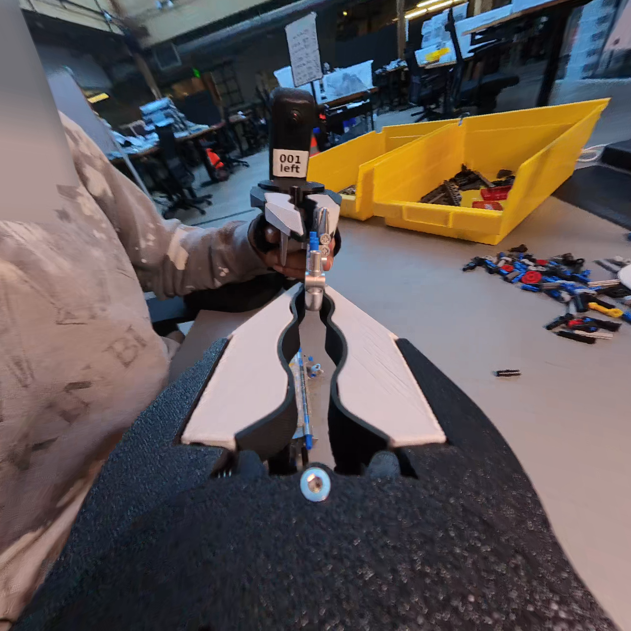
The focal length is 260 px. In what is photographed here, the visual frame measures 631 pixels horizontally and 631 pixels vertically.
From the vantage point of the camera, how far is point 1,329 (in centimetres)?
18.4

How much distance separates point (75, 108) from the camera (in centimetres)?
225.3

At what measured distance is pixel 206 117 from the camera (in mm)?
4555

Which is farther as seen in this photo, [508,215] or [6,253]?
[508,215]

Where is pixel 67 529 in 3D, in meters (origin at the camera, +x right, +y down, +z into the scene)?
(-0.194, 0.168, 0.207)

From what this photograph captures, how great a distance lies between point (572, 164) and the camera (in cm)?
42.8

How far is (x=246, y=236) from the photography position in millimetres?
350

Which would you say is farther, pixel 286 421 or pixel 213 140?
pixel 213 140

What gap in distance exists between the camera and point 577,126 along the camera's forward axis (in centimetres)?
34.2

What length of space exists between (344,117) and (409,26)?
4.710 metres

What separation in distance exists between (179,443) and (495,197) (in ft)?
1.828

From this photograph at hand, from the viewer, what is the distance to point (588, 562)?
0.136m

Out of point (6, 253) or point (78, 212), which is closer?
point (6, 253)

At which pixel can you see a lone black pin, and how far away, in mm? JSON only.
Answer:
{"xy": [507, 373], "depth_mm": 217}

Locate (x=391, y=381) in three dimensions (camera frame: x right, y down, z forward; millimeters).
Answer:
(23, 20, 80)

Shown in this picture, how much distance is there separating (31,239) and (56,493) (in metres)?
0.199

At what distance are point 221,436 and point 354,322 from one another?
0.202 feet

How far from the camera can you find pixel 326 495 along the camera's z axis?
5.1 centimetres
